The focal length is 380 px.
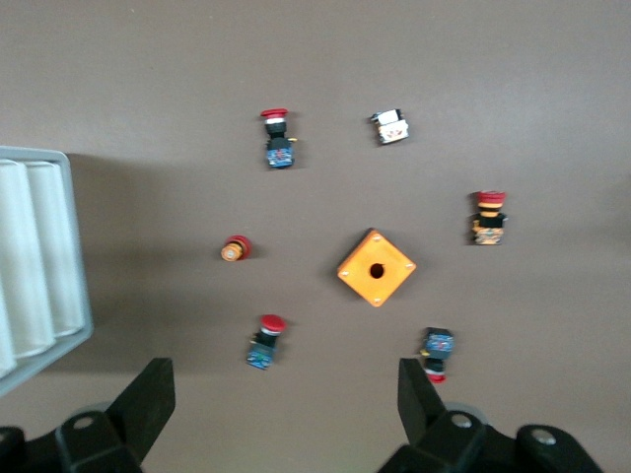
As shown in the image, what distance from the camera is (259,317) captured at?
59.2cm

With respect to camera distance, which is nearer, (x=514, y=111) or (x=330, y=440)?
(x=514, y=111)

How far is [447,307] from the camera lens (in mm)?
582

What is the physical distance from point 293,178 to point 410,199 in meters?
0.172

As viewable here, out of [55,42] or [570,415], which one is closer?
[55,42]

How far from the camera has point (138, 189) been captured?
0.560 m

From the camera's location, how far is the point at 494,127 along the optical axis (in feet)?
1.747

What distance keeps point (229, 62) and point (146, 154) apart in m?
0.176

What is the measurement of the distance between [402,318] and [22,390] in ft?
2.072

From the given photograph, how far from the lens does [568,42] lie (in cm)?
51.0

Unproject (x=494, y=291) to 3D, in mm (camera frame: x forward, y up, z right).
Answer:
(575, -75, 266)

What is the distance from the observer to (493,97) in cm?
52.5

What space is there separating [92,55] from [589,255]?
2.526 feet

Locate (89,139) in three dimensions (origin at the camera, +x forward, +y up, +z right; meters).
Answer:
(0.548, 0.147, -0.331)

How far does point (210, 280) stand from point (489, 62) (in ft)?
1.656

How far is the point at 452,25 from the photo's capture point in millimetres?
510

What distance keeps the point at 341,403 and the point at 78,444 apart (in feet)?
1.864

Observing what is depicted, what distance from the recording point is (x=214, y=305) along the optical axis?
59.0 centimetres

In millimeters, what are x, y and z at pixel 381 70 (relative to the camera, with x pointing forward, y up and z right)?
(522, 234, 86)

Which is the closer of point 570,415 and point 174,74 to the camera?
point 174,74

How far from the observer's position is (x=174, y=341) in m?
0.603
